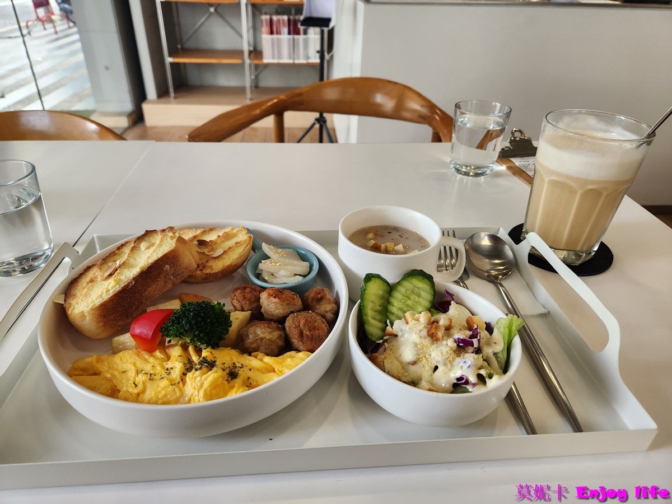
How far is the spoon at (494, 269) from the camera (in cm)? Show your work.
Edge pixels: (464, 244), (582, 429)
Physical size across the line of sight ~ 17.5 cm
Size in pixels = sqrt((582 - 464)**2 + (429 - 244)**2) = 219 px
Focal length ~ 450 px
Distance from the camera = focal length * physical size / size in pixels = 450 * 17.5 / 219 = 36.0 cm
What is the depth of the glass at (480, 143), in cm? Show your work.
Edge pixels: (480, 100), (480, 176)
Physical size across the line of sight ~ 10.4 cm
Size in pixels = 176 - 100 = 76 px
Distance from the camera = focal length * physical size / size in pixels = 450 * 10.4 / 76 = 61.6 cm
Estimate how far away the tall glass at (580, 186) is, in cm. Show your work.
Edge pixels: (634, 118), (566, 264)
Physical size across the line of sight ~ 15.4 cm
Size in pixels = sqrt((634 - 566)**2 + (264 - 118)**2) = 161 px
Distance from the camera = focal length * physical size / size in pixels = 450 * 15.4 / 161 = 43.0 cm
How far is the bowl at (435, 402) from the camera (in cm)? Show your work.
Edge pixels: (349, 353), (522, 353)
Physical size across the line of sight ~ 11.2 cm
Size in pixels = 522 - 349 = 173 px
Distance from the camera = focal length * physical size / size in pixels = 450 * 11.2 / 173 = 29.1 cm
